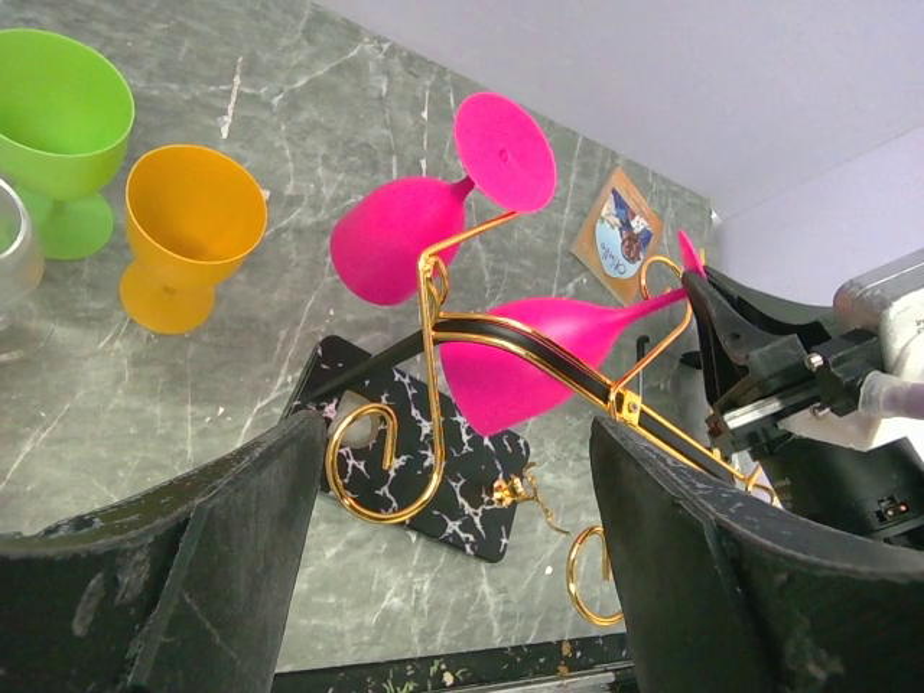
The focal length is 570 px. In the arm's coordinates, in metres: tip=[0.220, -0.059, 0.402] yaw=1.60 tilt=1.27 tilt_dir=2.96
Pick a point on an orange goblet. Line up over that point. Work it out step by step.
Orange goblet: pixel (194, 202)
Spot straight below the gripper: (205, 503)
Offset right in the picture ~ -0.055 m
Offset up in the picture ~ 0.199 m
Picture right, in the arm's axes = (cos(yaw), sin(yaw)) = (cos(1.60), sin(1.60)) = (-0.029, 1.000)
Picture up, in the arm's axes = (-sin(yaw), cos(yaw)) = (-1.000, -0.029)
Move = offset right * picture right + offset up * picture up = -0.055 * (-0.029, 1.000) + 0.199 * (-1.000, -0.029) = (-0.197, -0.061) m
Target = tip + move = (0.220, -0.059) + (-0.197, -0.061) = (0.023, -0.120) m
Distance to move = sqrt((-0.197)**2 + (-0.061)**2) = 0.206 m
Lined up before the move (within 0.02 m)? 0.206 >= 0.02, so no
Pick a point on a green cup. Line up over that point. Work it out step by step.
Green cup: pixel (65, 97)
Spot straight below the gripper: (205, 503)
Offset right in the picture ~ -0.142 m
Offset up in the picture ~ 0.244 m
Picture right, in the arm's axes = (cos(yaw), sin(yaw)) = (cos(1.60), sin(1.60)) = (-0.029, 1.000)
Picture up, in the arm's axes = (-sin(yaw), cos(yaw)) = (-1.000, -0.029)
Move = offset right * picture right + offset up * picture up = -0.142 * (-0.029, 1.000) + 0.244 * (-1.000, -0.029) = (-0.240, -0.149) m
Target = tip + move = (0.220, -0.059) + (-0.240, -0.149) = (-0.020, -0.208) m
Distance to move = sqrt((-0.240)**2 + (-0.149)**2) = 0.282 m
Lined up before the move (within 0.02 m)? 0.282 >= 0.02, so no
